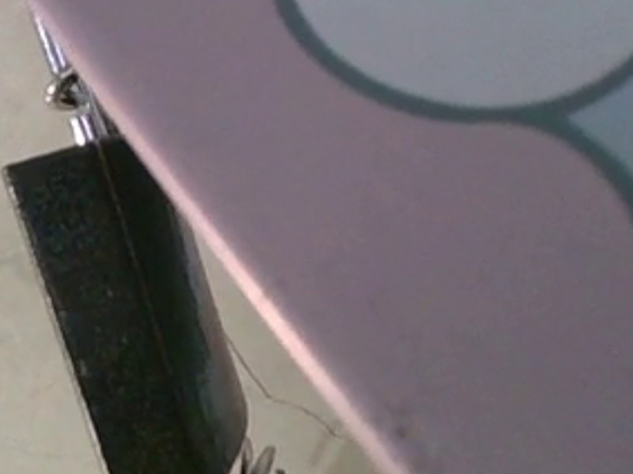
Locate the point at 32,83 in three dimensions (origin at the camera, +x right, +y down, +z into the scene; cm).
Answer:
(-4.7, -2.5, 14.1)

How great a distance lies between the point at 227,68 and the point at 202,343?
27mm

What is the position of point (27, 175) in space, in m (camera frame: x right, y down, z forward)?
(-0.023, -0.005, 0.068)

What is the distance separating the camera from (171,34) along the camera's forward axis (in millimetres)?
55

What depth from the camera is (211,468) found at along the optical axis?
0.072 meters

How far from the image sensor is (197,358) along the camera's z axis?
0.072 m

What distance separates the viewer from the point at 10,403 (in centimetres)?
12.7

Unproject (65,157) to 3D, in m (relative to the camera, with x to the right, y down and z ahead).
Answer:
(-0.020, -0.006, 0.068)

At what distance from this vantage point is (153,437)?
7.0cm

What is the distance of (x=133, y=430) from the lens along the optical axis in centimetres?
7.0

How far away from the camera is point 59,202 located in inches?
2.69

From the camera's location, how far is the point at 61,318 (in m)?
0.070

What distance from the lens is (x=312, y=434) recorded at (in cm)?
11.5
